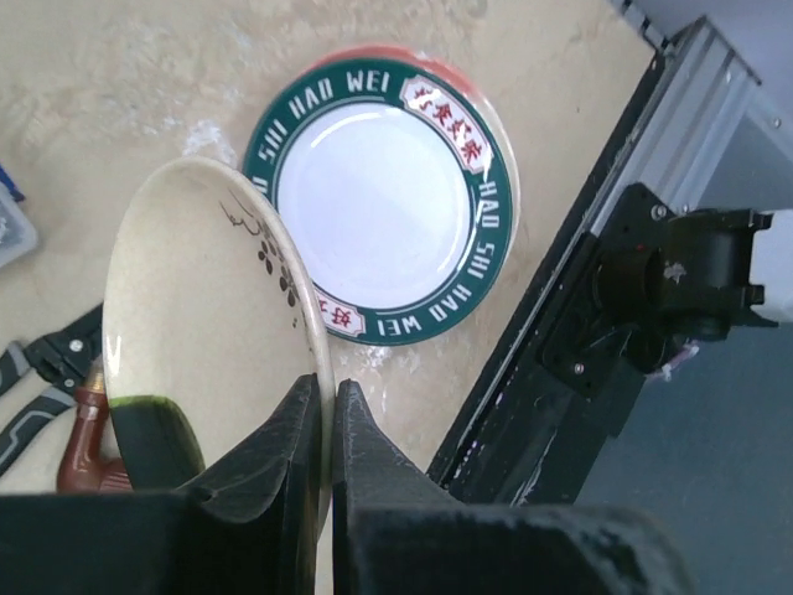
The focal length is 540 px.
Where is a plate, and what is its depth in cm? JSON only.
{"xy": [378, 161], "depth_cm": 39.1}
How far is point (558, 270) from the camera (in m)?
0.472
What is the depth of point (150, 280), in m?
0.198
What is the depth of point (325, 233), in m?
0.377
